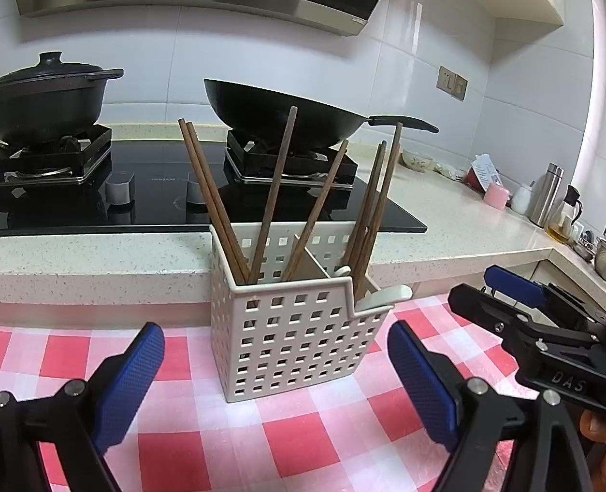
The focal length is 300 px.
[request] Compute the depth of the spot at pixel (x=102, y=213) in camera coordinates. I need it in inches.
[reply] 11.5 in.
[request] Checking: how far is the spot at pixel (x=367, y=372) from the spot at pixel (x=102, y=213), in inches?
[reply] 14.2 in.
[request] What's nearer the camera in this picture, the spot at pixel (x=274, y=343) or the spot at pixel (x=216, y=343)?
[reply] The spot at pixel (x=274, y=343).
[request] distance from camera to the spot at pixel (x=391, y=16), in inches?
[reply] 28.5 in.
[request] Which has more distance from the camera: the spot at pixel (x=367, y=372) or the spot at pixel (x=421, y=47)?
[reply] The spot at pixel (x=421, y=47).
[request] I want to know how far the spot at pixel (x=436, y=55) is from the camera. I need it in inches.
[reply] 33.5 in.
